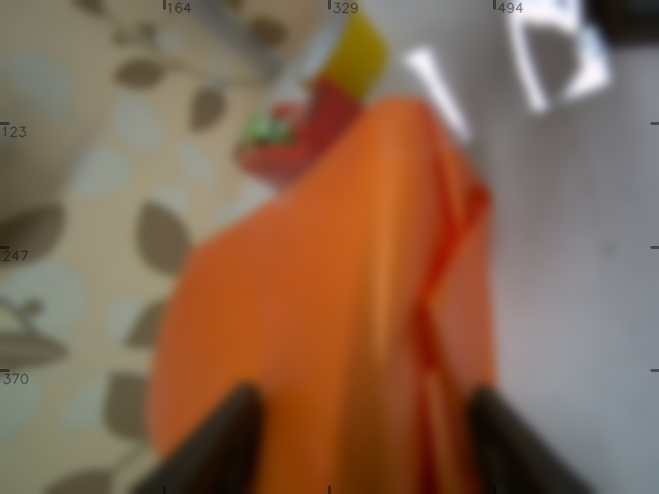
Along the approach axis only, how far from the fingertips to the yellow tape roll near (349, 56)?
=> 9 inches
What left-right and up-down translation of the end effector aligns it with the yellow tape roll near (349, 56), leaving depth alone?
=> left: 1 inch / up: 5 inches
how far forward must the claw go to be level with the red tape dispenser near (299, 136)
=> 6 inches
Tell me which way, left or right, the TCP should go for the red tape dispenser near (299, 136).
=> left
